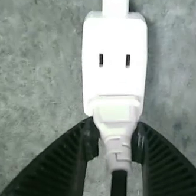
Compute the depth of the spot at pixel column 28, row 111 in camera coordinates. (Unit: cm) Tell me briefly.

It's roughly 16 cm from the lens.

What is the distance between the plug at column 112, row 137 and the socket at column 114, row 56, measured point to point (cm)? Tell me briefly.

Around 3 cm.

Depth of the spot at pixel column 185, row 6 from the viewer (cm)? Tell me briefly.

Maybe 11 cm.

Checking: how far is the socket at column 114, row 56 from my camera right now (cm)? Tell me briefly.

The socket at column 114, row 56 sits about 11 cm away.

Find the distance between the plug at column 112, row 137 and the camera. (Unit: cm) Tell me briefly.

It's about 11 cm away.

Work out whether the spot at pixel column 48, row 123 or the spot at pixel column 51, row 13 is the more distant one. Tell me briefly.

My answer is the spot at pixel column 48, row 123.

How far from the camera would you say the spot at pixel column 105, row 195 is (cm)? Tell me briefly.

18 cm.

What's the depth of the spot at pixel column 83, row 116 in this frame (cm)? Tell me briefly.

About 15 cm.

